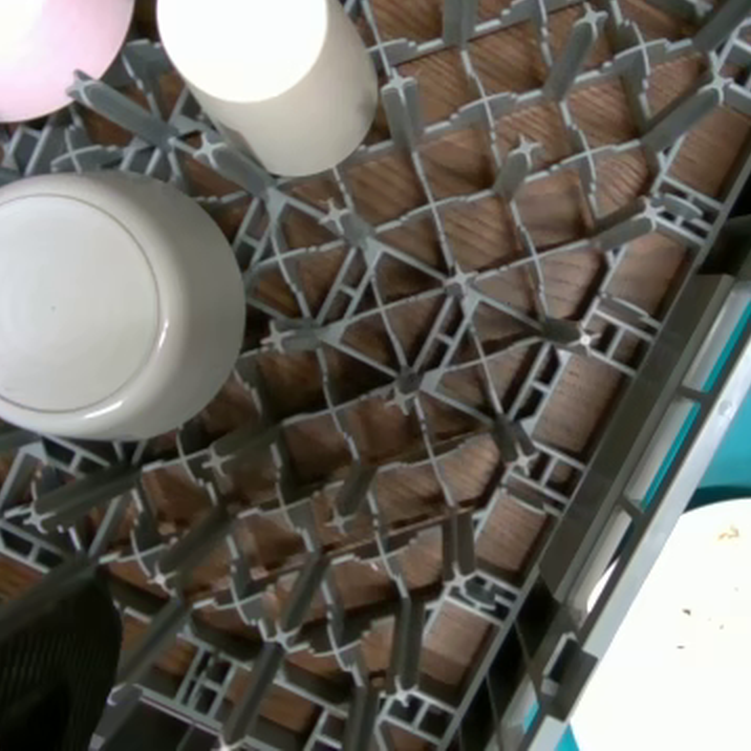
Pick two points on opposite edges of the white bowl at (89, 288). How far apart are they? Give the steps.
Physical size ≈ 9.9 cm
Opposite edges: (88, 175), (88, 437)
Size in pixels = 437 - 175 = 262 px
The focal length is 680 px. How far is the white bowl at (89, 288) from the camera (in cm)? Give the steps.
Distance from the camera = focal length * physical size / size in pixels = 680 * 9.9 / 262 = 25.7 cm
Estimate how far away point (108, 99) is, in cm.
27.2
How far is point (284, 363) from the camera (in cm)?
34.3
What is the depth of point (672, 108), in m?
0.318
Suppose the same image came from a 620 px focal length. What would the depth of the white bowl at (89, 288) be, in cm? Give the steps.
Distance from the camera = focal length * physical size / size in pixels = 620 * 9.9 / 262 = 23.4 cm
